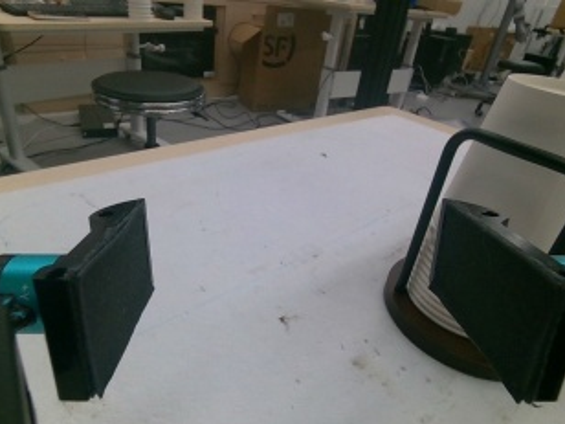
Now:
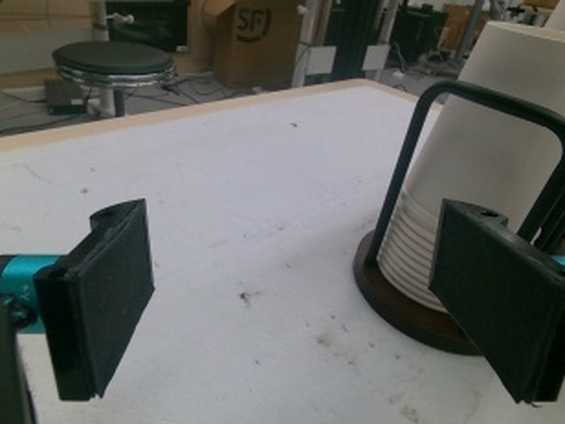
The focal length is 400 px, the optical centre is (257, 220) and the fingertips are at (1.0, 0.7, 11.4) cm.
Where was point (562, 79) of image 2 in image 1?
out of view
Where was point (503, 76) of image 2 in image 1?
[522, 125]
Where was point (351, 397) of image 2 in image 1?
[385, 416]
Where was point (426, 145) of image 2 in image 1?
[454, 182]
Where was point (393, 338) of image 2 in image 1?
[424, 363]
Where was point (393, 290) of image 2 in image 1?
[423, 317]
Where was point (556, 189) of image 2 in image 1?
out of view
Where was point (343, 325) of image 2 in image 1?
[376, 349]
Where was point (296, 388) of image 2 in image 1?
[334, 406]
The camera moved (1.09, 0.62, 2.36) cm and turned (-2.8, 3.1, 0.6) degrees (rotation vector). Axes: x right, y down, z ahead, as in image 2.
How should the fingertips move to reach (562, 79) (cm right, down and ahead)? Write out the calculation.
Same point in image 1: out of view, so can't triangulate
Depth ≈ 16.3 cm
Right of the camera ≈ 12.6 cm
Down from the camera ≈ -5.8 cm
Offset = (right, down, depth) - fingertips = (12.6, -5.8, 16.3) - (1.0, 0.7, 11.4) = (11.6, -6.5, 4.9) cm
Between the fingers? no
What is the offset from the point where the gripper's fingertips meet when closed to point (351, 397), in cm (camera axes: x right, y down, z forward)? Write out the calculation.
Same point in image 1: (385, 416)
Lens distortion: small
With the camera's turn undone = (385, 416) rotated by (2.8, -3.1, -0.6) degrees = (361, 388)
Parallax in x = 361 - 351 = 10 px
Pixels from centre = 361 - 257 = 104 px
Depth = (focal length * move right - pixels from centre * move ahead) / parallax = (400 * 1.09 - 104 * 2.36) / 10 = (436 - 245.44) / 10 = 190.56 / 10 = 19.1 cm
Right of the camera = (x - centre x) * depth / focal length = (351 - 257) * 19.1 / 400 = 4.5 cm
Down from the camera = (y - centre y) * depth / focal length = (397 - 220) * 19.1 / 400 = 8.5 cm
Offset = (right, down, depth) - fingertips = (4.5, 8.5, 19.1) - (1.0, 0.7, 11.4) = (3.5, 7.8, 7.7) cm
Between the fingers? no
